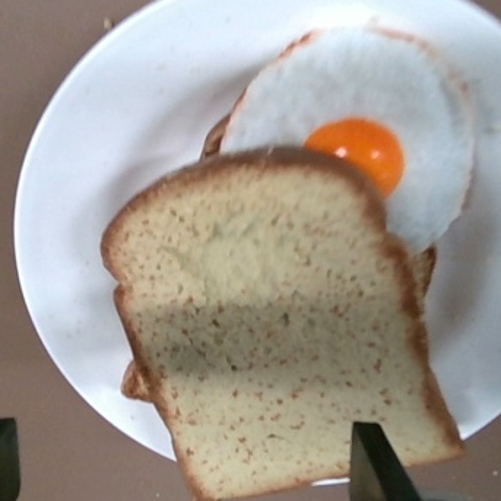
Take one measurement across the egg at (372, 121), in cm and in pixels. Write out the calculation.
True size ~ 8.4 cm
Endpoints: (265, 66), (471, 173)
Size in the image = sqrt((471 - 265)**2 + (173 - 66)**2) = 232 px
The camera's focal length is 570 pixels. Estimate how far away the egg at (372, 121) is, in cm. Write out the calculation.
Depth = focal length * true size / size in the image = 570 * 8.4 / 232 = 20.6 cm
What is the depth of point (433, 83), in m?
0.19
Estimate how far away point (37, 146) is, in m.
0.20
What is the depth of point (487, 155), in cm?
21.0
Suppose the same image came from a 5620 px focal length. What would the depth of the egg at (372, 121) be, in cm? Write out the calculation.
Depth = focal length * true size / size in the image = 5620 * 8.4 / 232 = 203.5 cm
